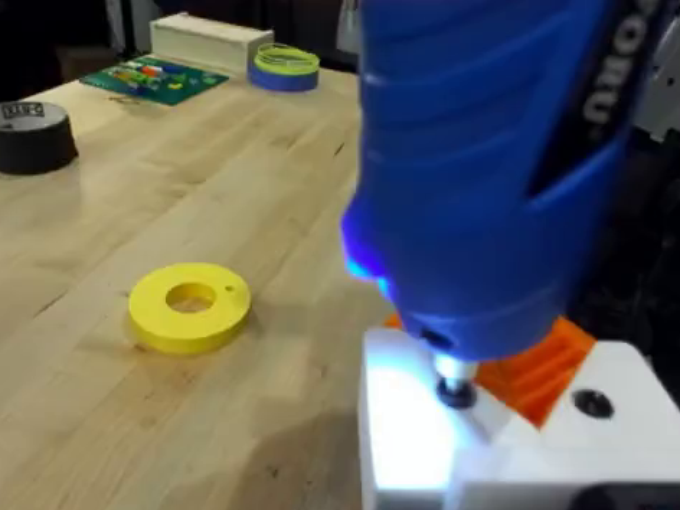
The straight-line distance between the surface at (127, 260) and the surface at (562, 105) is 0.422 m.
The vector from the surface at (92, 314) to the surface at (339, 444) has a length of 0.210 m.
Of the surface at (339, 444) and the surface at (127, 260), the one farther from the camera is the surface at (127, 260).
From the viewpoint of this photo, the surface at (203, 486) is 0.292 m away.
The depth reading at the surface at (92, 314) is 0.393 m.
